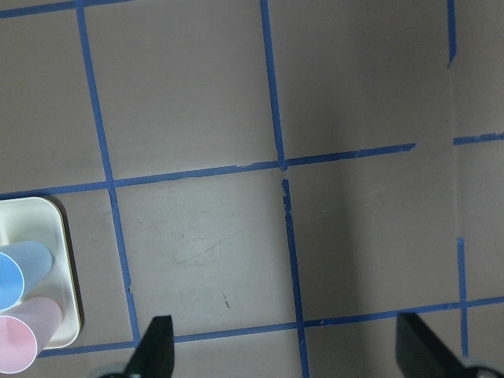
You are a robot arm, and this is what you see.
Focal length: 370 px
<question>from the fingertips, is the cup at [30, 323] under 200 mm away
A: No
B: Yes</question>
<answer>A</answer>
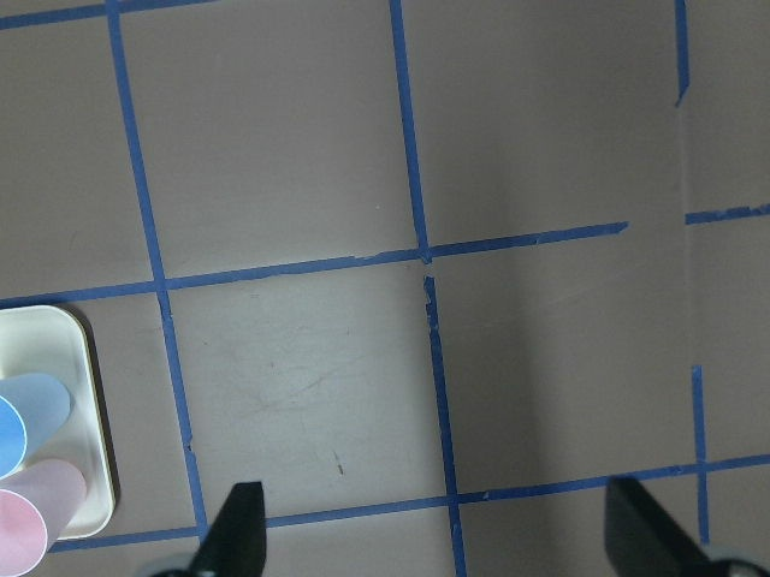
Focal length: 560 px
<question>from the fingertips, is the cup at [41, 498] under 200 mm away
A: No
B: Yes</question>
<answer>A</answer>
